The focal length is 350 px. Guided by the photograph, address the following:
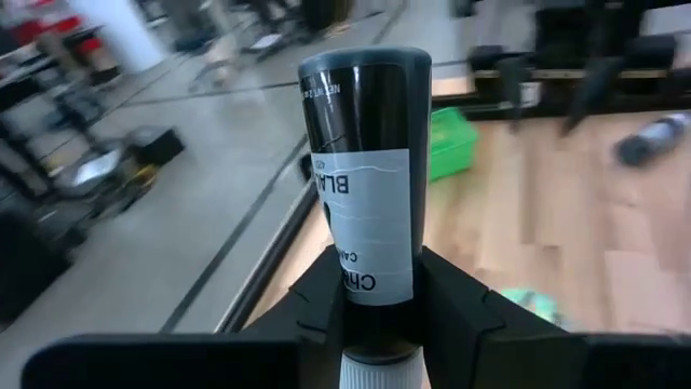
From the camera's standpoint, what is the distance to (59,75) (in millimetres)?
2567

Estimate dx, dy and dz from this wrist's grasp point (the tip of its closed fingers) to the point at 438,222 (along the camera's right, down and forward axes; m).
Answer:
(0.117, 0.015, 0.383)

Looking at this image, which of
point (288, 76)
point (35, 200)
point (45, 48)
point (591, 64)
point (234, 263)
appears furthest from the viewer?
point (288, 76)

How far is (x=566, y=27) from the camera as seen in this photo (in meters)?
0.349

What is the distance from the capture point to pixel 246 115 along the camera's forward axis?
3181mm

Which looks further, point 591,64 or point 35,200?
point 35,200

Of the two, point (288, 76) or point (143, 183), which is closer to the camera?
point (143, 183)

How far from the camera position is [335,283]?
7.8cm

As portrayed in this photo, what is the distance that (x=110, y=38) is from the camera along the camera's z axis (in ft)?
15.979

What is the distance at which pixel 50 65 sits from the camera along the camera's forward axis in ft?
7.851

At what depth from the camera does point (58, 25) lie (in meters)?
4.393

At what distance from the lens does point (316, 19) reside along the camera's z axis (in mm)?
4049

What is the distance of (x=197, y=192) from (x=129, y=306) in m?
0.879

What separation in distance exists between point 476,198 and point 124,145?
3.286 meters

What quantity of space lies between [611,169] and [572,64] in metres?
0.194

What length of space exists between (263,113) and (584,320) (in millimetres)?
3044

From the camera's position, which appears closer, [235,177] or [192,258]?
[192,258]

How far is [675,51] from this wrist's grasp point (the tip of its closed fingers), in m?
0.365

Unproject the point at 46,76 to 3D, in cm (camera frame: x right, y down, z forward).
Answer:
(-217.4, -87.5, 249.3)

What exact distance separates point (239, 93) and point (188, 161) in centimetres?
116.1

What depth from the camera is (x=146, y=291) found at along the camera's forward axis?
1.861 meters

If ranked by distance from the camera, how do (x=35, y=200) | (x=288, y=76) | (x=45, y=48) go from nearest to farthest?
(x=45, y=48) < (x=35, y=200) < (x=288, y=76)

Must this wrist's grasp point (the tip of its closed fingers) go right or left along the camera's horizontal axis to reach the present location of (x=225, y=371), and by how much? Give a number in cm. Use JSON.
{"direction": "left", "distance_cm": 2.3}

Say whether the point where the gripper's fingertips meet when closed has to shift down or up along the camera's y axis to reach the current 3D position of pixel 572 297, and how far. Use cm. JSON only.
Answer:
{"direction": "down", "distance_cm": 8.5}

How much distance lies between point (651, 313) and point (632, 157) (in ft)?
0.733

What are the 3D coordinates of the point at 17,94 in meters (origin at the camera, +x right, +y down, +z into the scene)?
(-2.201, -0.686, 2.306)

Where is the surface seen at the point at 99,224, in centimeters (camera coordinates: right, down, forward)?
(-180.6, 19.2, 251.4)
